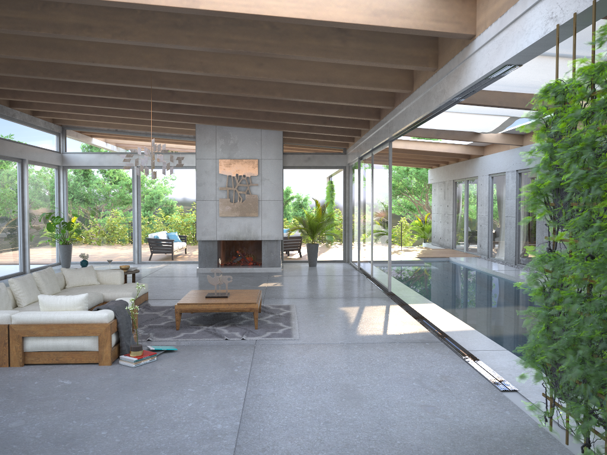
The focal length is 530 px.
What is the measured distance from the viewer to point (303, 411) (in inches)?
159

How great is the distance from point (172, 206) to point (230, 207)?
2.83 metres

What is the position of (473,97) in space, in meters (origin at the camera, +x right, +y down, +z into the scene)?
(2.96, -2.26, 9.11)

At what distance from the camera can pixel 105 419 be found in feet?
12.7

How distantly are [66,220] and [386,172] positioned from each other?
9241 mm

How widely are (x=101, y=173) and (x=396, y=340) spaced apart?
10924 mm

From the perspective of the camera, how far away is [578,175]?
9.25ft

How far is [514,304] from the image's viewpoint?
28.4 ft

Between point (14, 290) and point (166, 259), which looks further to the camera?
point (166, 259)

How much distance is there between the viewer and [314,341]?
6103 mm

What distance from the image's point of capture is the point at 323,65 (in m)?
7.10

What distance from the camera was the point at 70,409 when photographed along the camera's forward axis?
13.4ft

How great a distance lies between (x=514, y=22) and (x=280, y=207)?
8.74m

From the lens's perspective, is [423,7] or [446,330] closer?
[423,7]

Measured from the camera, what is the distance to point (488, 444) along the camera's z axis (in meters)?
3.46

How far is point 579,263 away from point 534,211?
20.6 inches

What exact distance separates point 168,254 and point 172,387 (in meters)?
10.3

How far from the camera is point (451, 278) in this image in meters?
11.9

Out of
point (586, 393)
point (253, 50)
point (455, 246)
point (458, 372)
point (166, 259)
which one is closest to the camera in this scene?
point (586, 393)

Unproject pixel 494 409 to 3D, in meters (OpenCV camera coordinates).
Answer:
(1.47, 1.41, 4.05)

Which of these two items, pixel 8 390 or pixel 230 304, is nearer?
pixel 8 390

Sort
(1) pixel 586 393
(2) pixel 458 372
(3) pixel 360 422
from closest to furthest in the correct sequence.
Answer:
(1) pixel 586 393 → (3) pixel 360 422 → (2) pixel 458 372

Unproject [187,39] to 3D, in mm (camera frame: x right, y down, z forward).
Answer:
(-1293, -2100, 5866)
